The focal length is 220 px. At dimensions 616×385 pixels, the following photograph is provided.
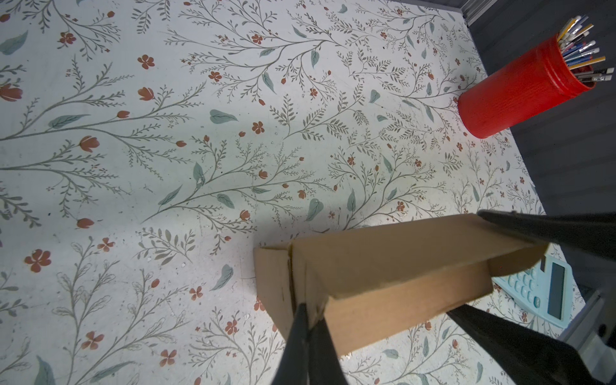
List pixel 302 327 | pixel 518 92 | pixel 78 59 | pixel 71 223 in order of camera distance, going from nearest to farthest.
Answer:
pixel 302 327
pixel 71 223
pixel 78 59
pixel 518 92

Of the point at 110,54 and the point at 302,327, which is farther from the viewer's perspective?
the point at 110,54

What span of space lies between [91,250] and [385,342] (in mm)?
342

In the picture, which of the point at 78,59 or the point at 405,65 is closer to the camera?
the point at 78,59

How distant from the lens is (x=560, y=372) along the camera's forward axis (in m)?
0.13

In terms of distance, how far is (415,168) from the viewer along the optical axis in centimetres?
37.6

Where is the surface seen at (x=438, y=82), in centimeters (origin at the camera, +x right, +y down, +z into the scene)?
(27.5, -21.9, 45.6)

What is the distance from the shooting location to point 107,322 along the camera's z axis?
192 mm

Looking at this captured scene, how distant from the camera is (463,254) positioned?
0.10 meters

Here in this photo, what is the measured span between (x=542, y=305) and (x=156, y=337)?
0.58 metres

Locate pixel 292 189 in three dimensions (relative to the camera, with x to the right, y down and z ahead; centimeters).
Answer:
(-2.1, -0.4, 28.4)

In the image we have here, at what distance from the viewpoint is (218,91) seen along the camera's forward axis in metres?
0.28

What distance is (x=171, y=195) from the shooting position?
0.763ft

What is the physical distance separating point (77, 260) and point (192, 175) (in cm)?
11.8

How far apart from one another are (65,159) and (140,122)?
0.07m

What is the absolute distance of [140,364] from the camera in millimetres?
194

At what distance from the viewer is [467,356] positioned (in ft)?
1.08
